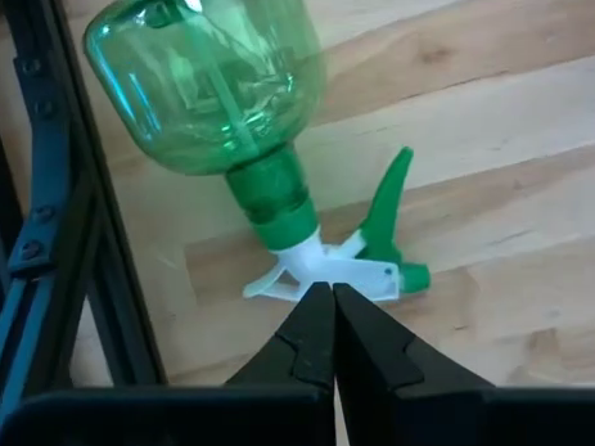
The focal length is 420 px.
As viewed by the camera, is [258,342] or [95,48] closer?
[95,48]

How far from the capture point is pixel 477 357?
228 mm

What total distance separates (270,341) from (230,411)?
1.47 inches

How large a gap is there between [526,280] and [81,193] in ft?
0.755

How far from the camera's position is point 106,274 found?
8.49 inches

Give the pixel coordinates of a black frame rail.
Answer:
(59, 224)

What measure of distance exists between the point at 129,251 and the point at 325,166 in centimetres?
11.8

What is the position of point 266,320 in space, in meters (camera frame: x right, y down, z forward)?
(-0.017, 0.055, 0.232)

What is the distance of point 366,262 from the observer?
0.636ft

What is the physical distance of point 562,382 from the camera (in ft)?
0.743

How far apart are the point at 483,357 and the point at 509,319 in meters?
0.025

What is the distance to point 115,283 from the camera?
0.217m

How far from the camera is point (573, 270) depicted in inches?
8.67

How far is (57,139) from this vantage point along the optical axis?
19.9cm

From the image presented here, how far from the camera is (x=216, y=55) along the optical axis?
0.492 ft

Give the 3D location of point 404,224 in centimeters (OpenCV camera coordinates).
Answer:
(5.7, 0.1, 22.3)

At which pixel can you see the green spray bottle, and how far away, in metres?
[206,70], 0.151 metres

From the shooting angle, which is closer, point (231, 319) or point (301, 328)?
point (301, 328)

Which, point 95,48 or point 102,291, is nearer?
point 95,48
